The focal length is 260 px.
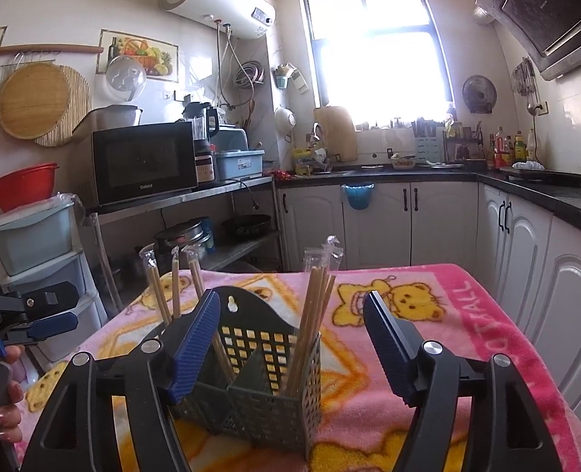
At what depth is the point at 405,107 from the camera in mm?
1721

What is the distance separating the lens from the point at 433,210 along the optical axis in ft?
4.203

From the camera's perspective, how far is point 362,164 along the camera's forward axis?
6.315ft

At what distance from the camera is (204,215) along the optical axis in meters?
1.591

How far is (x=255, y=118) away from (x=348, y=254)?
1.222m

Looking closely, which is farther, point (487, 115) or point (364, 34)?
point (364, 34)

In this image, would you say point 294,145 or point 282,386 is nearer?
point 282,386

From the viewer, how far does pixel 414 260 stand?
141.7 cm

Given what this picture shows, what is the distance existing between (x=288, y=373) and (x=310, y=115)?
6.844 ft

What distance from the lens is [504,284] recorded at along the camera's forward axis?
774 millimetres

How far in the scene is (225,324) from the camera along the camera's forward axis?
252mm

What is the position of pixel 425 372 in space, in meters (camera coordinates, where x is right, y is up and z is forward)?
(0.042, -0.043, 0.065)

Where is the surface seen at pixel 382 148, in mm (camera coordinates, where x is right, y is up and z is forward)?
(707, 665, 1820)

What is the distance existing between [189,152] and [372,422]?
0.950 m

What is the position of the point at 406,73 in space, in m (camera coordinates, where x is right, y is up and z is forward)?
(0.940, 1.309, 1.635)

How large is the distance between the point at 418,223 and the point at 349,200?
425 mm

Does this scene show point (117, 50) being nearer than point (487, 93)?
Yes

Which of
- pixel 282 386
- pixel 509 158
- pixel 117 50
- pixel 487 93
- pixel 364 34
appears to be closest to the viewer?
pixel 282 386

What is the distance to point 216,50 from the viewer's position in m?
1.528

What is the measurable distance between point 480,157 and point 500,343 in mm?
1637

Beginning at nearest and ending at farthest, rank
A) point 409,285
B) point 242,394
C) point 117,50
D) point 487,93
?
point 242,394 → point 409,285 → point 117,50 → point 487,93

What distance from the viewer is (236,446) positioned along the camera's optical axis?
205mm

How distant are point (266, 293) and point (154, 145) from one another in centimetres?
65.8
